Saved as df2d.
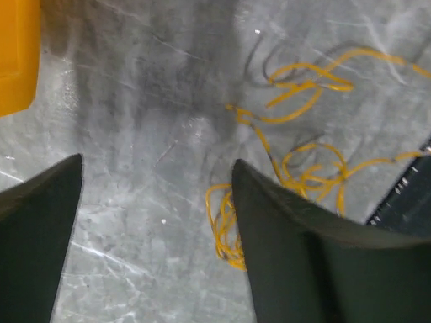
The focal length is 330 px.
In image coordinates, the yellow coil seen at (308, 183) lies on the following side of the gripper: right.
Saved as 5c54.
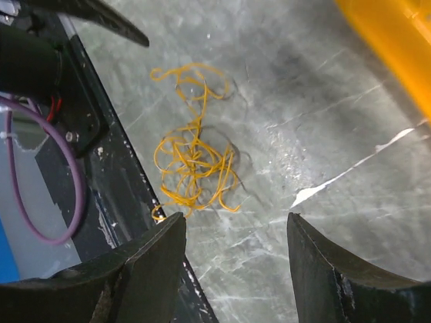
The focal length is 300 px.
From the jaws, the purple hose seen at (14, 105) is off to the left as seen in the photo.
